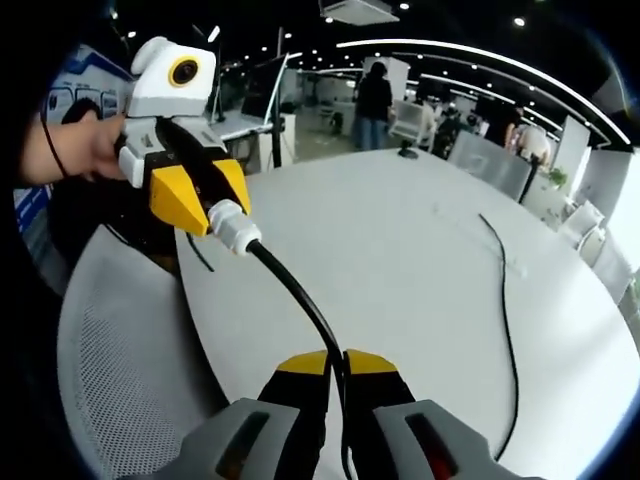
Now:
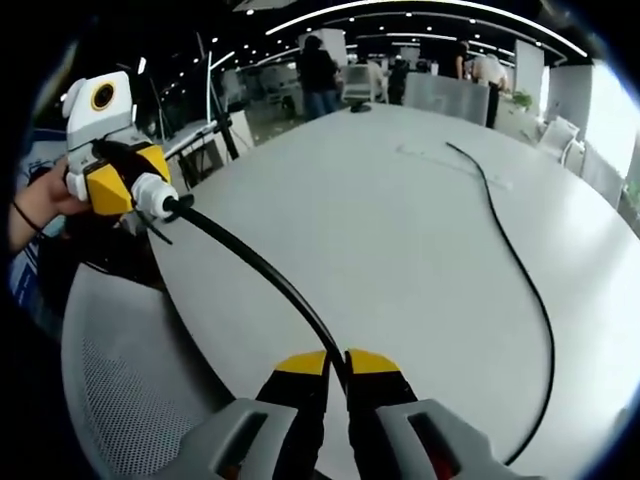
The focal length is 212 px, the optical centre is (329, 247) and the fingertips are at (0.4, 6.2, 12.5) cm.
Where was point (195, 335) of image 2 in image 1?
[201, 333]
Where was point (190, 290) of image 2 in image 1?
[207, 290]
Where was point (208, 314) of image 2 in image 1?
[221, 321]
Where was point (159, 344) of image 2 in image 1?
[162, 331]
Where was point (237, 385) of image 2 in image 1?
[234, 388]
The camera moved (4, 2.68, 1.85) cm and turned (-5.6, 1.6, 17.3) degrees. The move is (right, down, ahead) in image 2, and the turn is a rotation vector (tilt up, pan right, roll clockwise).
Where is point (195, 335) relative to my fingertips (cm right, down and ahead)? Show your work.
Same point in image 1: (201, 333)
Lens distortion: too large to triangulate
Depth by eye ≈ 22.4 cm
Right of the camera ≈ -17.9 cm
Down from the camera ≈ 11.7 cm
From the fingertips = (right, down, depth) − fingertips = (-17.9, 11.7, 22.4) − (0.4, 6.2, 12.5) = (-18.3, 5.5, 9.9) cm
Would the fingertips close on that exact spot? no
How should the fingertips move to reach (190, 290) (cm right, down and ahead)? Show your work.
Same point in image 1: (207, 290)
Lens distortion: too large to triangulate
Depth by eye ≈ 27.5 cm
Right of the camera ≈ -21.7 cm
Down from the camera ≈ 6.7 cm
From the fingertips = (right, down, depth) − fingertips = (-21.7, 6.7, 27.5) − (0.4, 6.2, 12.5) = (-22.1, 0.5, 15.0) cm
Would the fingertips close on that exact spot? no
